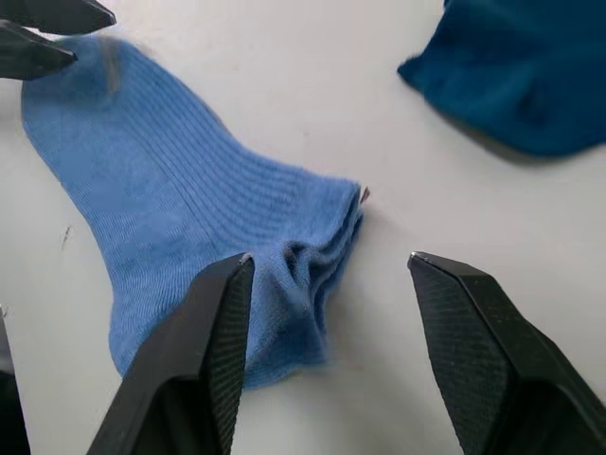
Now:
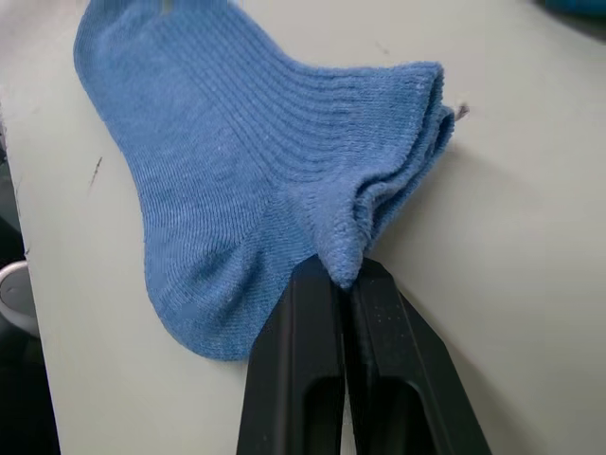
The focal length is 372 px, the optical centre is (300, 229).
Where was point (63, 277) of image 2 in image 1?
[39, 339]
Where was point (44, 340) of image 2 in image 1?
[23, 399]
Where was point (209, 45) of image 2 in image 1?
[162, 124]
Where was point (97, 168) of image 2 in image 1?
[65, 236]
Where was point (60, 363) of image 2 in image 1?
[38, 420]
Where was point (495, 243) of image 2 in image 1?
[385, 311]
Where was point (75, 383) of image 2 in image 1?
[52, 437]
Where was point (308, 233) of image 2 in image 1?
hidden
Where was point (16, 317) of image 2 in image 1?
out of view
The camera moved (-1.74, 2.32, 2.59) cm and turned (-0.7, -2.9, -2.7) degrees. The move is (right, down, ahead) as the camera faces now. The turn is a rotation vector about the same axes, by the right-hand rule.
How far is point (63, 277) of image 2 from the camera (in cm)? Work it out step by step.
Same point in image 1: (39, 339)
Lens distortion: small
With the camera's turn undone = (39, 339) rotated by (0.7, 2.9, 2.7) degrees = (62, 319)
Shift in y = 319 - 277 = 42 px
Pixels from centre = 319 - 229 = 90 px
Depth = (focal length * move down - pixels from centre * move ahead) / shift = (372 * 2.32 - 90 * 2.59) / 42 = (863.04 - 233.1) / 42 = 629.94 / 42 = 15.0 cm
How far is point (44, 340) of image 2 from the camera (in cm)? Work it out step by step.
Same point in image 1: (23, 399)
Lens distortion: small
With the camera's turn undone = (23, 399) rotated by (0.7, 2.9, 2.7) degrees = (45, 375)
Shift in y = 375 - 340 = 35 px
Pixels from centre = 375 - 229 = 146 px
Depth = (focal length * move down - pixels from centre * move ahead) / shift = (372 * 2.32 - 146 * 2.59) / 35 = (863.04 - 378.14) / 35 = 484.9 / 35 = 13.9 cm
